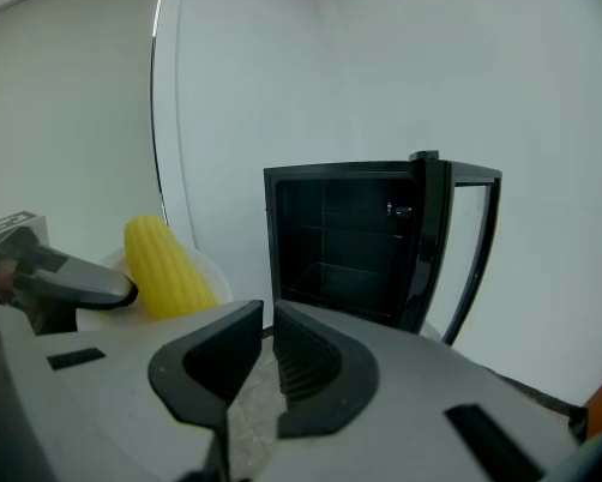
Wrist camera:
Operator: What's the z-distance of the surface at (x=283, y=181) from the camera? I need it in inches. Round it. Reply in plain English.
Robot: The surface at (x=283, y=181) is at a depth of 19in.
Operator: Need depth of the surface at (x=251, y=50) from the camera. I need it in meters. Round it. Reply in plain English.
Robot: Relative to the camera, the surface at (x=251, y=50) sits at a depth of 0.56m.
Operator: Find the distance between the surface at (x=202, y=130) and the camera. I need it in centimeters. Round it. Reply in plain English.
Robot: Seen from the camera, the surface at (x=202, y=130) lies at a depth of 61cm.
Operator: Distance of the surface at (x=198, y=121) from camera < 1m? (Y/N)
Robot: Y.
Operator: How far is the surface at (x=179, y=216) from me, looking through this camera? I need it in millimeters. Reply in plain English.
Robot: The camera is separated from the surface at (x=179, y=216) by 679mm.
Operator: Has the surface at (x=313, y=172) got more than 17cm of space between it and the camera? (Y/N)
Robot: Y.
